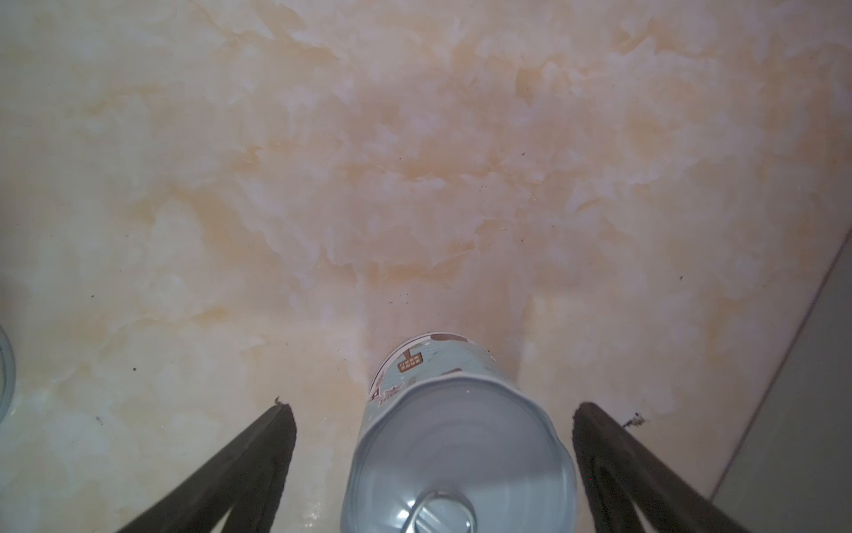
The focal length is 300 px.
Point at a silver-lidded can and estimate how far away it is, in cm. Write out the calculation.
Position in the image: (463, 461)
Opposite edges: (359, 432), (555, 432)
Apparent size = 555 - 359 = 196 px
Real size ≈ 6.0 cm
Distance from the camera = focal length × real size / apparent size = 300 × 6.0 / 196 = 9.2 cm
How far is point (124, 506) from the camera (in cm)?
14.1
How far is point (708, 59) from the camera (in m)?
0.171
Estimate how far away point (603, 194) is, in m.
0.164
